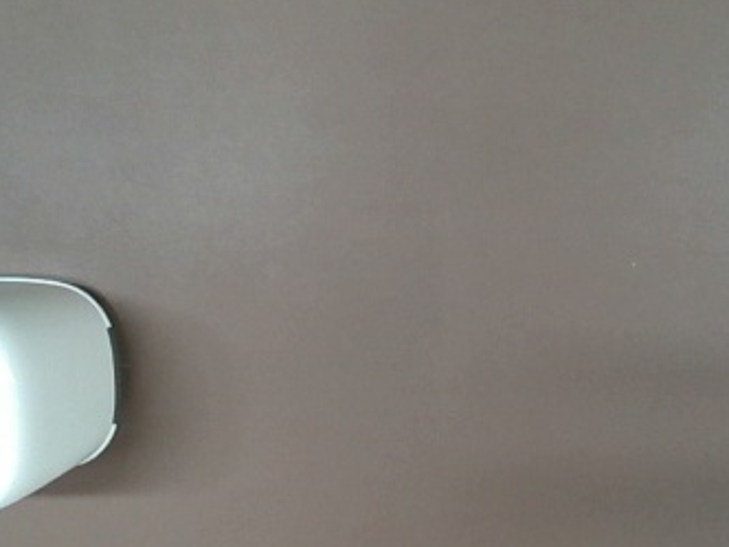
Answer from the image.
### Measure the straight-line distance from pixel [323, 124] to pixel [207, 409]. [cm]
Roughly 22.1 cm in a straight line.

### Give the depth of pixel [251, 389] relative to the camera. [cm]
61.9 cm.

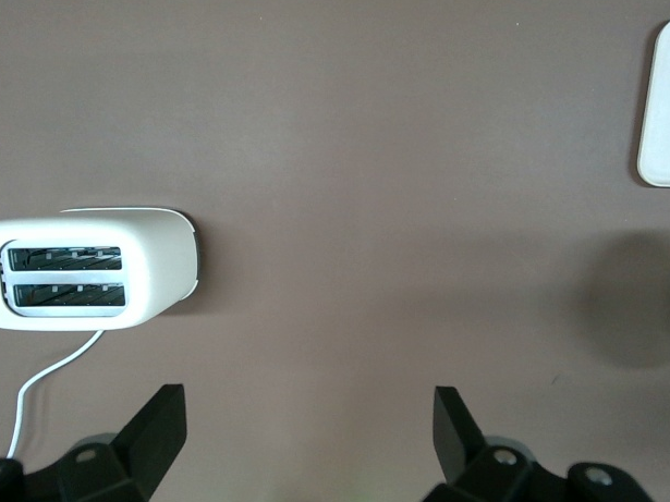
### Measure the straight-line distance from pixel [658, 70] to pixel [23, 243]. [cm]
Roughly 81.5 cm in a straight line.

### Give the depth of pixel [437, 465] relative to the camera. [cm]
66.3 cm.

